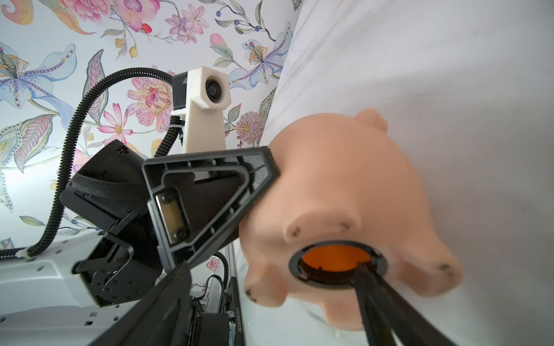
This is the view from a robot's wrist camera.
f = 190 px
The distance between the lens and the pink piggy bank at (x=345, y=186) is 7.6 cm.
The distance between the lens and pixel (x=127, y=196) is 16.1 cm.
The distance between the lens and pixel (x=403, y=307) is 6.6 cm.
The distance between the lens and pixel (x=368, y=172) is 7.9 cm.
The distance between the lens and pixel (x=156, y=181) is 10.9 cm.
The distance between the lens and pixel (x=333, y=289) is 10.0 cm.
